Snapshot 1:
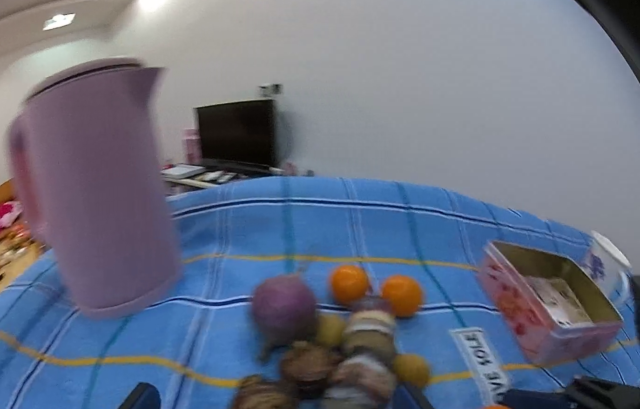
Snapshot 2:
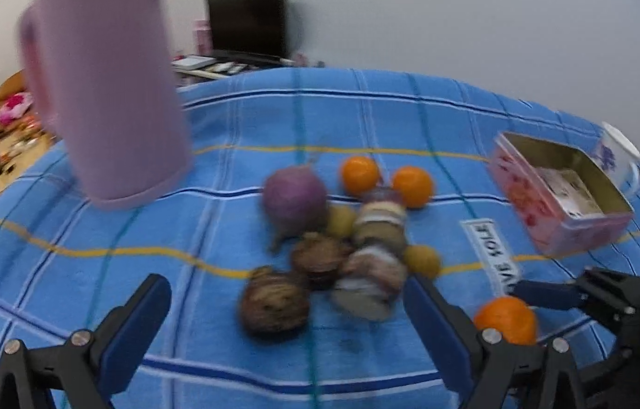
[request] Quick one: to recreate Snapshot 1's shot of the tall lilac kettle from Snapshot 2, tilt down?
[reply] no
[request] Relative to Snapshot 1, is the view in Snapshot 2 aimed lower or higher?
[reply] lower
